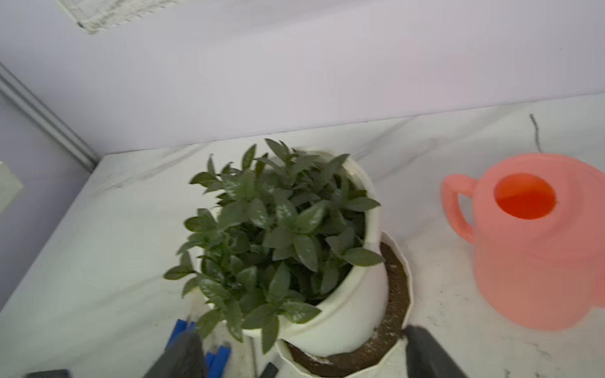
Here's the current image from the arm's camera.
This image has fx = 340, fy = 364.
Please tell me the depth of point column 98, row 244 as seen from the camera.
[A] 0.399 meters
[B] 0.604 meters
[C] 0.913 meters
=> [B] 0.604 meters
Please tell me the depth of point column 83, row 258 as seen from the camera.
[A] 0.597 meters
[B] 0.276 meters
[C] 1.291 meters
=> [A] 0.597 meters
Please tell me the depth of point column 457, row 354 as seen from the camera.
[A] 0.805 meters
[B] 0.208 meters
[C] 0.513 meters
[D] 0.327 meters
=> [D] 0.327 meters
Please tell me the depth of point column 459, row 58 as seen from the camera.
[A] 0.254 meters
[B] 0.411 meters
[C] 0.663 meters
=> [B] 0.411 meters
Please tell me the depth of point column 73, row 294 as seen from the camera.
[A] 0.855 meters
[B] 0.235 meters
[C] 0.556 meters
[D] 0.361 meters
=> [C] 0.556 meters
